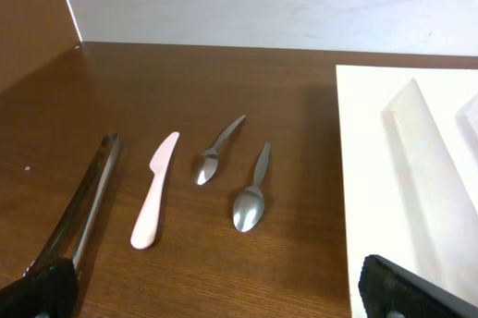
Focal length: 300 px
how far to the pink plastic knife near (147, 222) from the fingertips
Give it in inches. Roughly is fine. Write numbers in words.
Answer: Eight inches
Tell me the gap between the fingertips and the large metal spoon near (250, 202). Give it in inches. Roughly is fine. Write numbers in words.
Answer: Seven inches
